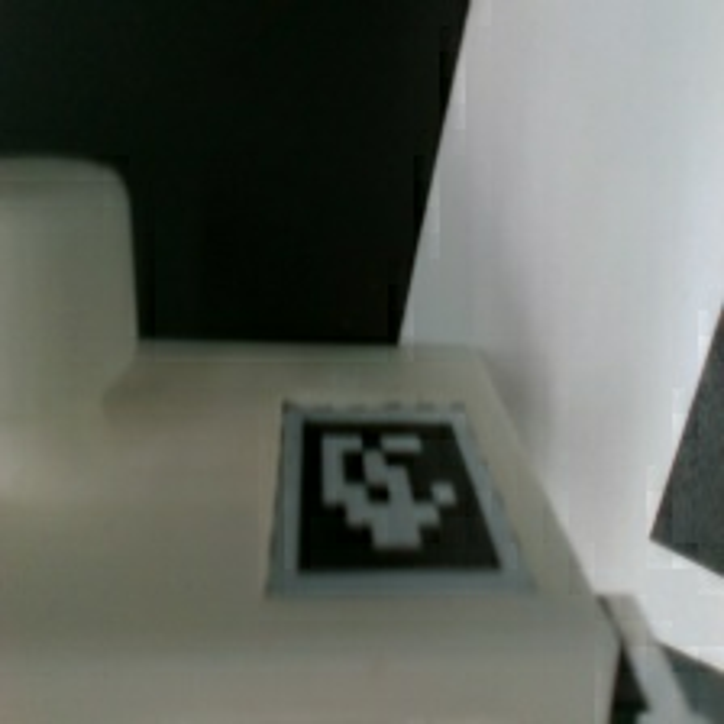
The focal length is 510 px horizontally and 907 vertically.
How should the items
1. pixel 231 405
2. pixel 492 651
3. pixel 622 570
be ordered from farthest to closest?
1. pixel 622 570
2. pixel 231 405
3. pixel 492 651

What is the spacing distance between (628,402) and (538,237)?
25 millimetres

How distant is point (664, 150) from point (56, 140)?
0.091 meters

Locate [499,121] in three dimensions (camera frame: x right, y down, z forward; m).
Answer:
(0.020, -0.020, 0.077)

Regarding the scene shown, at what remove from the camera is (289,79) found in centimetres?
7.3

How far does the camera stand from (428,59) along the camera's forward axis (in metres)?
0.074

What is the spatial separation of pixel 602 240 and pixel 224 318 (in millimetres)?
60

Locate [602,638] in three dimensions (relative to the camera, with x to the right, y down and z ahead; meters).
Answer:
(0.020, 0.013, 0.043)

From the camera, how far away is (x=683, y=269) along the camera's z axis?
8.4 centimetres

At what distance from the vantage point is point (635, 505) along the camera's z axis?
3.65 inches

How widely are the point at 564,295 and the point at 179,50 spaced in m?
0.062

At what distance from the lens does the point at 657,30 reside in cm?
7.7

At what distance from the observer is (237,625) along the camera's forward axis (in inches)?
1.65

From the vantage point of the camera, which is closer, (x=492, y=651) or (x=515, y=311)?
(x=492, y=651)

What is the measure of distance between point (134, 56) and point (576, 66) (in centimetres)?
6.4

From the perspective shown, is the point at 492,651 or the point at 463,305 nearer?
the point at 492,651

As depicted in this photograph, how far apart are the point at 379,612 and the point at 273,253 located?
4.3 cm

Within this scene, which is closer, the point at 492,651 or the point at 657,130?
the point at 492,651

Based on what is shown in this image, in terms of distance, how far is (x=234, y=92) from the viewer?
0.073m

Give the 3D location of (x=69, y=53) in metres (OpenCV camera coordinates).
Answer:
(-0.041, -0.023, 0.070)

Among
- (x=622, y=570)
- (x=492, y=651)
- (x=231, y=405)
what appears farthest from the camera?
(x=622, y=570)

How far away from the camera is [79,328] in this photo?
50 mm

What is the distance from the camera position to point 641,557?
95 millimetres
